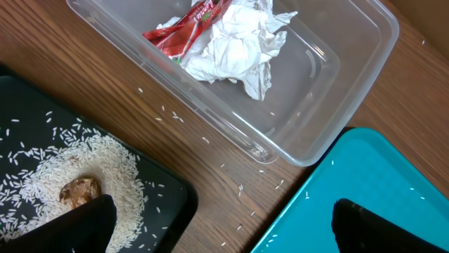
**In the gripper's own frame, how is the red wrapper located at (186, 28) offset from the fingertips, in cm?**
In the gripper's frame, the offset from the fingertips to the red wrapper located at (186, 28) is 4.1 centimeters to the left, 6.0 centimeters up and 19.1 centimeters forward.

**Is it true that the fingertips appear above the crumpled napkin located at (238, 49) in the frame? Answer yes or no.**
No.

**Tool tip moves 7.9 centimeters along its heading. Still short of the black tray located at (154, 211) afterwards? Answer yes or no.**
Yes.

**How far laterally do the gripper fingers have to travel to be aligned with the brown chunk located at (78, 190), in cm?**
Approximately 15.4 centimeters to the left.

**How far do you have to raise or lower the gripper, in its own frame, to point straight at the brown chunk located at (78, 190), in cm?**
For the arm to point straight at the brown chunk located at (78, 190), its up/down shift in the tool frame is 9.2 centimeters down.

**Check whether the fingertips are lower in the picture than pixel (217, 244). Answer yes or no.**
No.

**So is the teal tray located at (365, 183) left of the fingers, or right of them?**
Right for the teal tray located at (365, 183).

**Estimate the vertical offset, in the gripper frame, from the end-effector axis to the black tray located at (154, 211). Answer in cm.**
The up/down move of the end effector in its own frame that lines it up with the black tray located at (154, 211) is 13.0 centimeters down.

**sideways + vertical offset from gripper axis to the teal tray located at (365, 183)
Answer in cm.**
To line the gripper up with the teal tray located at (365, 183) in its own frame, it should move 19.5 centimeters to the right and 13.5 centimeters down.

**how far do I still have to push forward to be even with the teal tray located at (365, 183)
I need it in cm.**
Still 17.8 centimeters.

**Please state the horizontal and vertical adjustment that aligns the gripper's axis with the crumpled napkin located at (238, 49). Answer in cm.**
The alignment correction needed for the crumpled napkin located at (238, 49) in the tool frame is 1.6 centimeters to the right and 3.8 centimeters up.

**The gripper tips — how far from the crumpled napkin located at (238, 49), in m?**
The crumpled napkin located at (238, 49) is 0.200 meters away.

